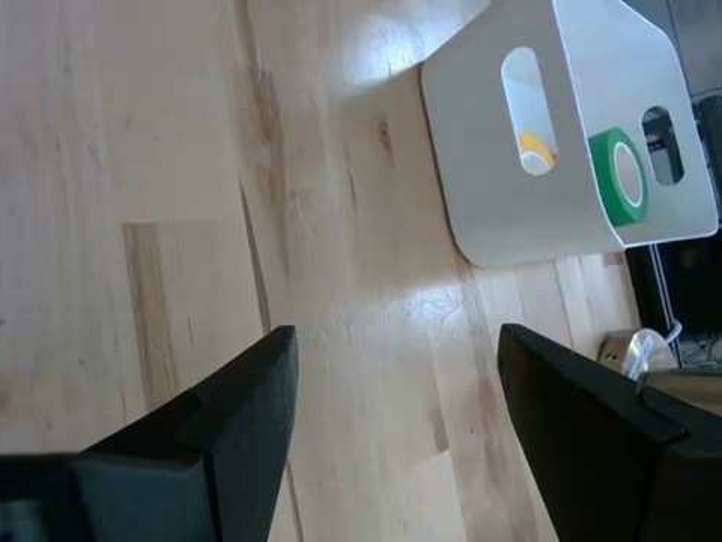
Query: how should u move the fingers to reach the white bin at (552,74) (side, height, depth)
A rough figure will do.
Result: 3in right, 2in up, 5in forward
Query: how should u move the fingers to reach the green tape roll at (618,167) (side, height, depth)
A rough figure will do.
Result: 6in right, 0in up, 8in forward
